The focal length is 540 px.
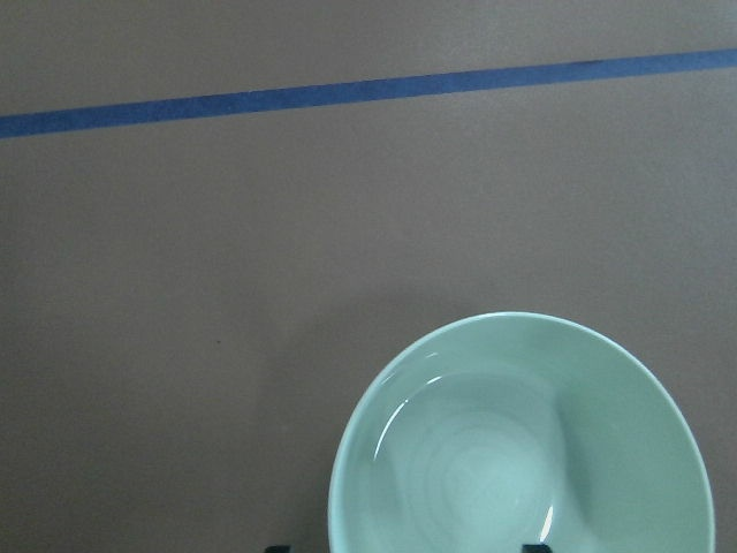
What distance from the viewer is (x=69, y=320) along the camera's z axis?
20.0 cm

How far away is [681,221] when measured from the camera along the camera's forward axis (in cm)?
23.6

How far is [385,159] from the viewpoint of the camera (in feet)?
0.750

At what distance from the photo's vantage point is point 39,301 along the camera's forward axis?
201 mm

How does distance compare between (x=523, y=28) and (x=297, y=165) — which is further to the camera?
(x=523, y=28)

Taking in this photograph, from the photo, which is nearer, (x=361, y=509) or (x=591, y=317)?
(x=361, y=509)

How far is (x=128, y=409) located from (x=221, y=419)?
3.4cm

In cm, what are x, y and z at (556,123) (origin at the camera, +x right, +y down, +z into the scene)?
(8.4, -7.0, 24.1)

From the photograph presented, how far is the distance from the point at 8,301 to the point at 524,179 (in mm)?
212

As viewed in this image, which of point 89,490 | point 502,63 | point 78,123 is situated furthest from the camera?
point 502,63

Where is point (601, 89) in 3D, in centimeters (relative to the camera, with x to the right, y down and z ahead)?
(10.8, -8.8, 24.8)

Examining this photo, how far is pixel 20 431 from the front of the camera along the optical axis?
190mm

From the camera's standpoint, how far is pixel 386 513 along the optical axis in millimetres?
192

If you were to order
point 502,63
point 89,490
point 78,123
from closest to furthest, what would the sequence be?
1. point 89,490
2. point 78,123
3. point 502,63

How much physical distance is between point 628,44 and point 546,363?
0.164 meters

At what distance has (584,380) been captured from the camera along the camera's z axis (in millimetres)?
197

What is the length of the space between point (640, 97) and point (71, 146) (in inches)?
9.86

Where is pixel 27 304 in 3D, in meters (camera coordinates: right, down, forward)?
(-0.128, 0.009, 0.200)

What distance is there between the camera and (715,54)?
0.259m

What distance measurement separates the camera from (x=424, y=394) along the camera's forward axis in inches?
7.93

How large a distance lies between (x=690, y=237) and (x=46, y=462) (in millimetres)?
272

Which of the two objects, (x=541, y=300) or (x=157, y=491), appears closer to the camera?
(x=157, y=491)

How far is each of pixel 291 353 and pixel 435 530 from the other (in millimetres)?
83
